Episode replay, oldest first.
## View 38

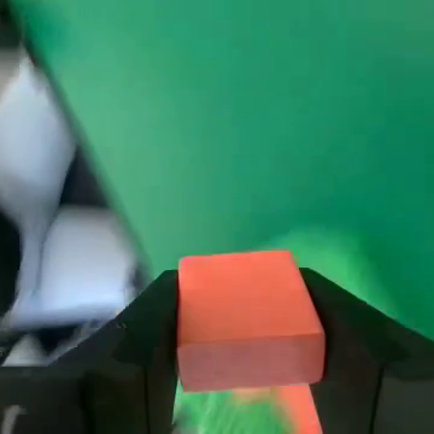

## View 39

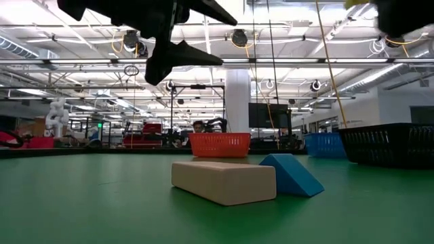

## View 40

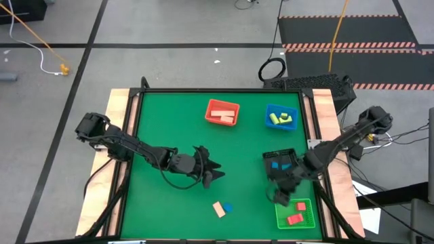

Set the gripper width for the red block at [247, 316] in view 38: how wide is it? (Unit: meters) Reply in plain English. Edge to edge, the red block at [247, 316] in view 38 spans 0.029 metres.
